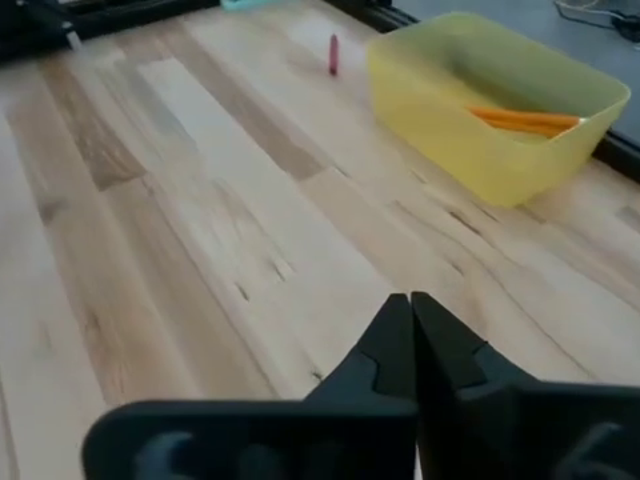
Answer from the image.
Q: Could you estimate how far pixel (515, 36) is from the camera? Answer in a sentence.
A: The depth of pixel (515, 36) is 37.2 centimeters.
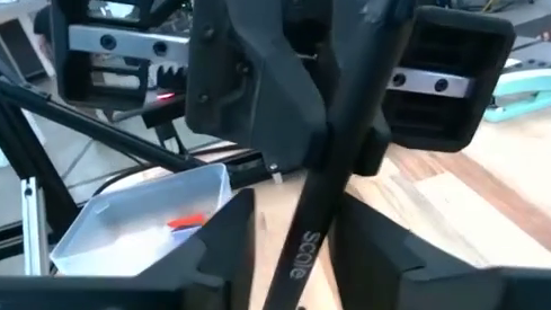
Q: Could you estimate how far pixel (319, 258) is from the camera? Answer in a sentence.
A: The depth of pixel (319, 258) is 36.7 centimeters.
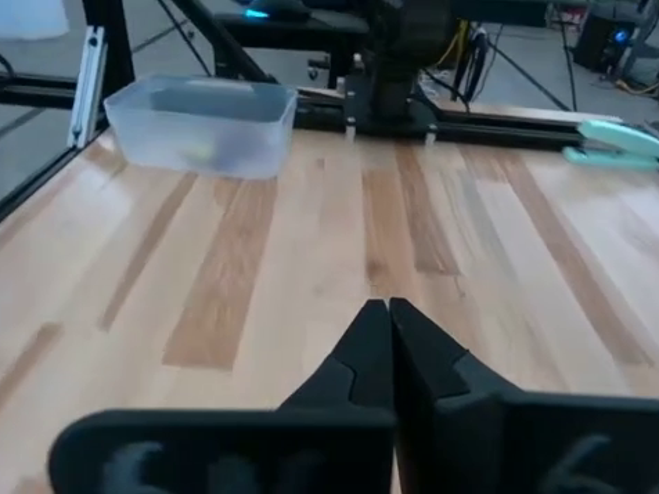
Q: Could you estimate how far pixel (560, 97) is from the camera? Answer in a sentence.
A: The depth of pixel (560, 97) is 326.0 centimeters.
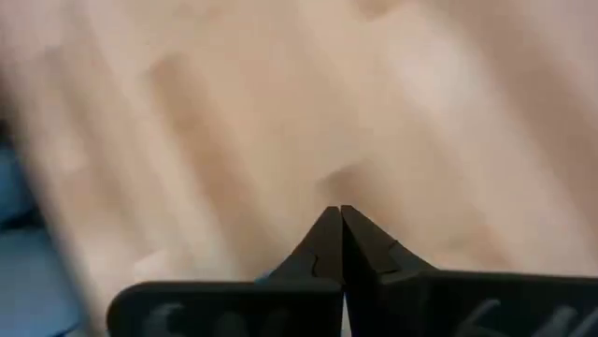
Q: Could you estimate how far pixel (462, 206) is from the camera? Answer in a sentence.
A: The depth of pixel (462, 206) is 20.5 centimeters.
